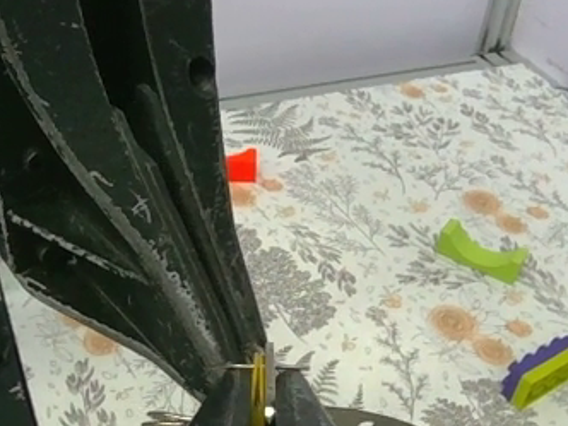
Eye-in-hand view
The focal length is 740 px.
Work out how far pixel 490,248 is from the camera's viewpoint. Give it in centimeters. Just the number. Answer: 68.9
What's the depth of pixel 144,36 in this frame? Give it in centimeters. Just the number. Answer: 17.6
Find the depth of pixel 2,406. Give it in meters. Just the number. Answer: 0.505
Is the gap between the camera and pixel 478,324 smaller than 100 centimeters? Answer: Yes
